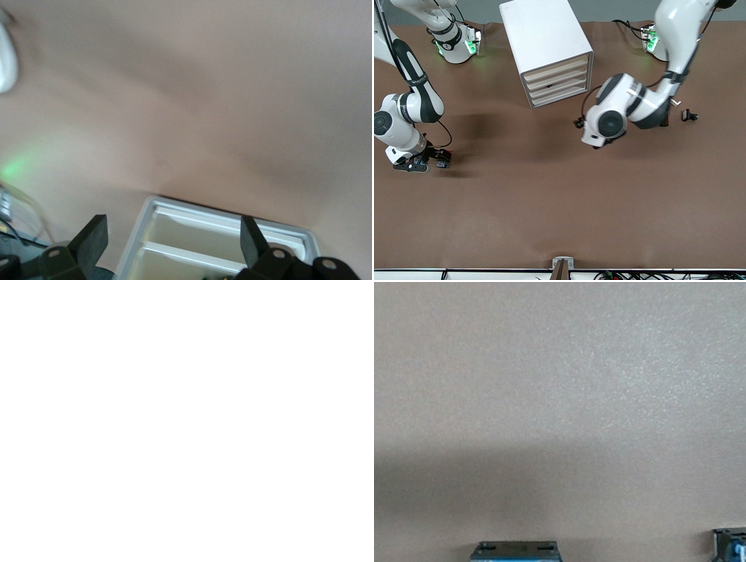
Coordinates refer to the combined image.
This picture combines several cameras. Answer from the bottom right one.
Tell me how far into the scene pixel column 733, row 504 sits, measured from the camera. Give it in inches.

Around 7.5 inches.

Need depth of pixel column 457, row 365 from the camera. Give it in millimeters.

186 millimeters from the camera.

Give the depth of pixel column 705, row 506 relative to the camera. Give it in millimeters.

It's about 189 millimeters away.

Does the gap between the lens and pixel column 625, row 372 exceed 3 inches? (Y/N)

Y

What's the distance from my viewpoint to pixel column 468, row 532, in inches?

About 7.3 inches.

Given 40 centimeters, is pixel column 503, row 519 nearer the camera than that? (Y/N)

Y

